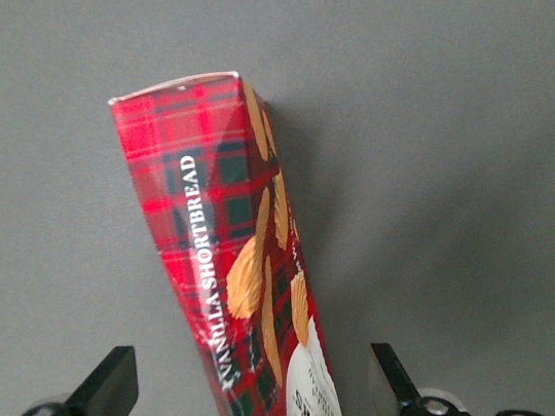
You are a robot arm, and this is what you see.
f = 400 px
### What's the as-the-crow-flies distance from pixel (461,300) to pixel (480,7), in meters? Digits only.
0.161

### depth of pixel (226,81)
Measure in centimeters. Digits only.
12.1

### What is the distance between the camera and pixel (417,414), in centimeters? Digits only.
10.0

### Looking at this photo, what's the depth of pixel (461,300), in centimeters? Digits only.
23.3

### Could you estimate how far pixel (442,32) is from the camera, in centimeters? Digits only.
21.3

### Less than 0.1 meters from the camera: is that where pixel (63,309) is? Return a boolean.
false

